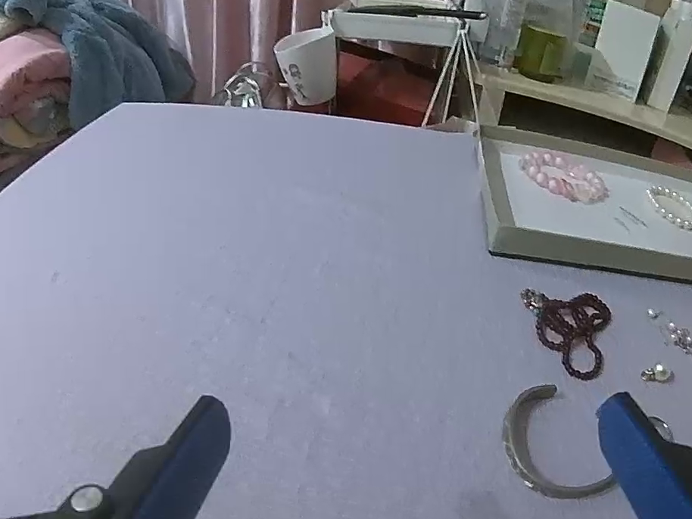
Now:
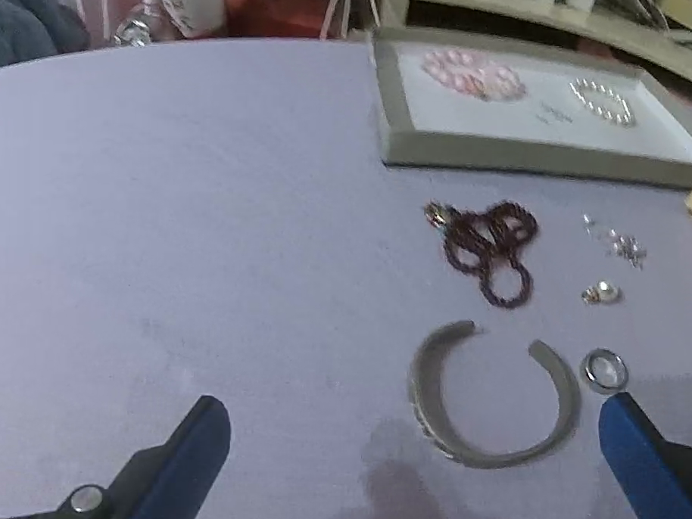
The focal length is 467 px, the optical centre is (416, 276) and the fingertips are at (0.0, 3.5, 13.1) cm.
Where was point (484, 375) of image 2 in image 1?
[561, 429]
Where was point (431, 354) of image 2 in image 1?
[521, 408]
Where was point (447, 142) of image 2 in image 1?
[541, 239]
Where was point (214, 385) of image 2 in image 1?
[347, 412]
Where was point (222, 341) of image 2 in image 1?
[357, 380]
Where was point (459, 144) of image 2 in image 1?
[551, 241]
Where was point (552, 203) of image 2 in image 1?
[624, 297]
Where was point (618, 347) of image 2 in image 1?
[666, 416]
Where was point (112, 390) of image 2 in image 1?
[255, 408]
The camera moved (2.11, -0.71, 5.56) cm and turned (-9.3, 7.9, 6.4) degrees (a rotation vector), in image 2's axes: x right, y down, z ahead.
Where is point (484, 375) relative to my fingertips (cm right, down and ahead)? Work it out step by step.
Match in image 1: (561, 429)
Lens distortion: too large to triangulate
Depth ≈ 19.1 cm
Right of the camera ≈ 2.9 cm
Down from the camera ≈ 4.2 cm
From the fingertips = (right, down, depth) - fingertips = (2.9, 4.2, 19.1) - (0.0, 3.5, 13.1) = (2.9, 0.7, 6.0) cm
Between the fingers? no
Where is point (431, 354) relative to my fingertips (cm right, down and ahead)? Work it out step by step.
Match in image 1: (521, 408)
Lens distortion: too large to triangulate
Depth ≈ 19.4 cm
Right of the camera = (x - centre x) × depth / focal length = (431 - 416) × 19.4 / 467 = 0.6 cm
Down from the camera = (y - centre y) × depth / focal length = (354 - 276) × 19.4 / 467 = 3.2 cm
From the fingertips = (right, down, depth) - fingertips = (0.6, 3.2, 19.4) - (0.0, 3.5, 13.1) = (0.6, -0.3, 6.3) cm
Between the fingers? no
